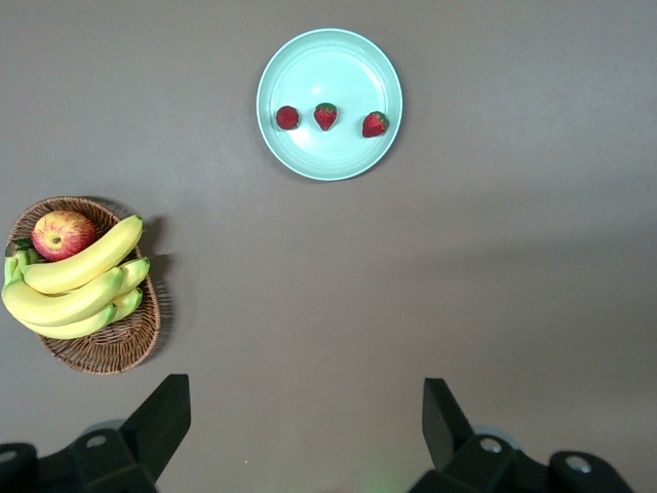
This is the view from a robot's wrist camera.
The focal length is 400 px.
Depth to the strawberry at (324, 112), please. 53.1 cm.
vertical offset of the strawberry at (324, 112) from the tool axis in the gripper's own frame? Up 21.4 cm.
